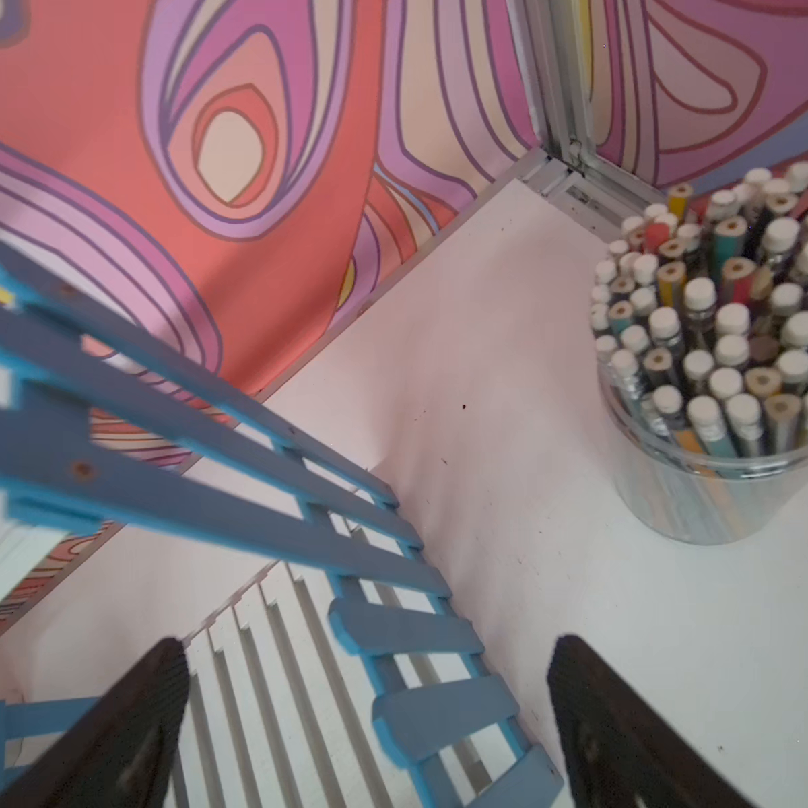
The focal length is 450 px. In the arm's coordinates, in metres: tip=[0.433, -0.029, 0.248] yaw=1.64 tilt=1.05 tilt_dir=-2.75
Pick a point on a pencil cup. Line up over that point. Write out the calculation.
Pencil cup: pixel (701, 497)
Spot straight below the gripper: (558, 669)
Gap right in the picture ~ 0.084 m
Gap up in the picture ~ 0.060 m
Picture right, in the arm's axes = (cos(yaw), sin(yaw)) = (cos(1.64), sin(1.64)) = (-0.069, 0.998)
Picture up, in the arm's axes = (-sin(yaw), cos(yaw)) = (-0.998, -0.069)
Move = gap right * picture right + gap up * picture up = 0.084 * (-0.069, 0.998) + 0.060 * (-0.998, -0.069) = (-0.066, 0.080) m
Target = tip + move = (0.433, -0.029) + (-0.066, 0.080) = (0.367, 0.051) m
Length of the move = sqrt((-0.066)**2 + 0.080**2) = 0.104 m
Lined up before the move (within 0.02 m)? 0.104 >= 0.02, so no
